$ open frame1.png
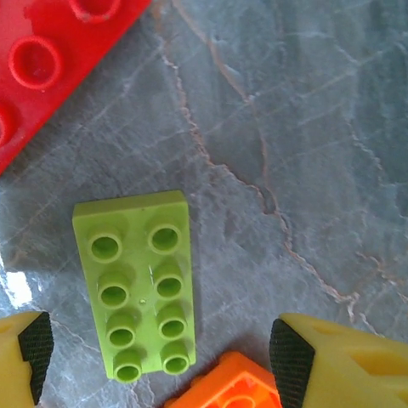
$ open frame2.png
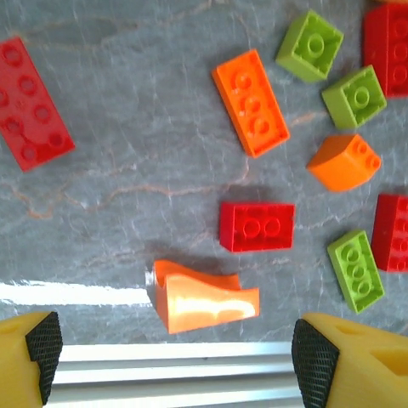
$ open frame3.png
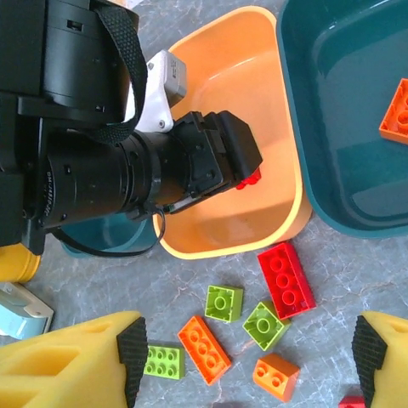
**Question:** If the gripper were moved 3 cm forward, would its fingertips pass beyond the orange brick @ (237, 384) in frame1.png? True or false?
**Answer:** True.

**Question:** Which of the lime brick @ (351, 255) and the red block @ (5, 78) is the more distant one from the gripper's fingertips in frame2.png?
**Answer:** The lime brick.

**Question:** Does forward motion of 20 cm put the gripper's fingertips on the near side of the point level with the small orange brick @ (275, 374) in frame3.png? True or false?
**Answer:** False.

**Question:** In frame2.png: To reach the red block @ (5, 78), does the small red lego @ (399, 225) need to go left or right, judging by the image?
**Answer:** Left.

